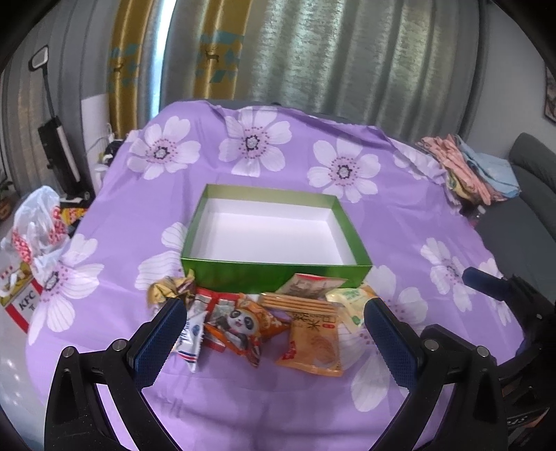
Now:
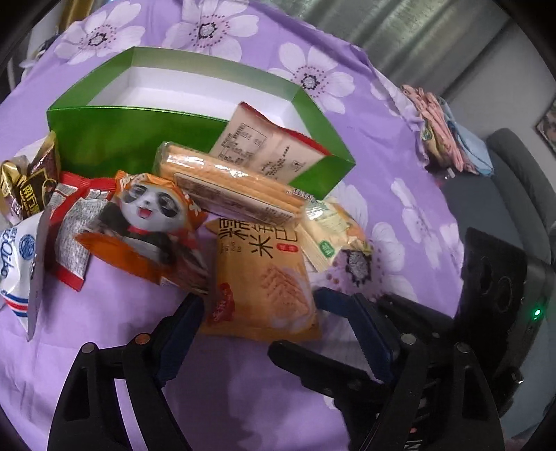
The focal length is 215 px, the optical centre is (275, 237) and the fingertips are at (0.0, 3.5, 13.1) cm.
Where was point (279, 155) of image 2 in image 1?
[321, 287]
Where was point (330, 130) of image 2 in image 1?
[357, 241]
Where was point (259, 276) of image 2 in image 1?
[310, 339]
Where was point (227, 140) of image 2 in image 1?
[292, 285]
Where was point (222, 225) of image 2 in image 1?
[294, 314]
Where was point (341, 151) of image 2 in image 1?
[363, 259]
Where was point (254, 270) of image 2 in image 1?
[308, 336]
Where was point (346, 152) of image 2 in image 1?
[367, 259]
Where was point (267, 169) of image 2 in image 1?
[316, 292]
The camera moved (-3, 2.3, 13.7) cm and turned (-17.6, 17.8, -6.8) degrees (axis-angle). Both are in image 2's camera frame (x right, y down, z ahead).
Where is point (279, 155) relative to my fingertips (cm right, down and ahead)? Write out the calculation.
In image 1: (321, 287)
Lens distortion: too large to triangulate
Estimated depth ~ 13.2 cm
Right of the camera ~ 0.2 cm
Down from the camera ~ -5.3 cm
Offset = (right, down, depth) - fingertips = (0.2, -5.3, 13.2) - (0.0, 3.5, 13.1) = (0.2, -8.8, 0.1) cm
Between the fingers? no
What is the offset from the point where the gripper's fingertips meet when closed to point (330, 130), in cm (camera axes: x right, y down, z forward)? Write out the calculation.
In image 1: (357, 241)
Lens distortion: too large to triangulate
Estimated depth ~ 21.3 cm
Right of the camera ~ 6.1 cm
Down from the camera ~ -12.0 cm
Offset = (right, down, depth) - fingertips = (6.1, -12.0, 21.3) - (0.0, 3.5, 13.1) = (6.1, -15.5, 8.2) cm
Between the fingers? no
